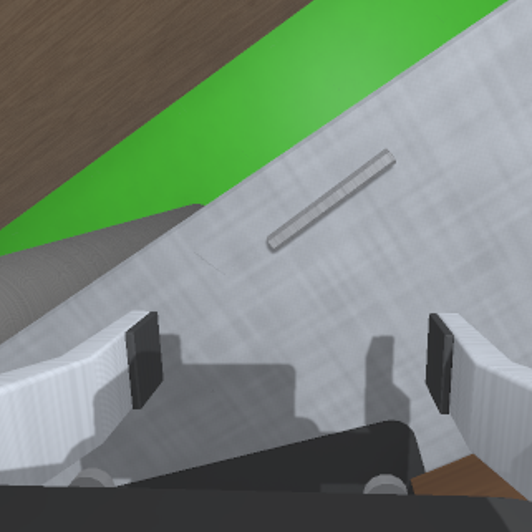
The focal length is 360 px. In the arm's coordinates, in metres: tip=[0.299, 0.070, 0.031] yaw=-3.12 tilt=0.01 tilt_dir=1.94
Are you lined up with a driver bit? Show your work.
Driver bit: at (332, 199)
Going straight down, the gripper lands at: (301, 291)
Gap right in the picture ≈ 0.013 m
Gap up in the picture ≈ 0.043 m
Picture right, in the arm's axes = (cos(yaw), sin(yaw)) = (cos(-3.12), sin(-3.12)) = (-1.000, -0.022)
Picture up, in the arm's axes = (-sin(yaw), cos(yaw)) = (0.022, -1.000)
Move = gap right × picture right + gap up × picture up = 0.013 × (-1.000, -0.022) + 0.043 × (0.022, -1.000) = (-0.012, -0.043) m
Goal = tip + move = (0.299, 0.070) + (-0.012, -0.043) = (0.287, 0.027) m
Length of the move = √((-0.012)² + (-0.043)²) = 0.045 m
Lined up (within 0.02 m)? 0.045 ≥ 0.02, so no
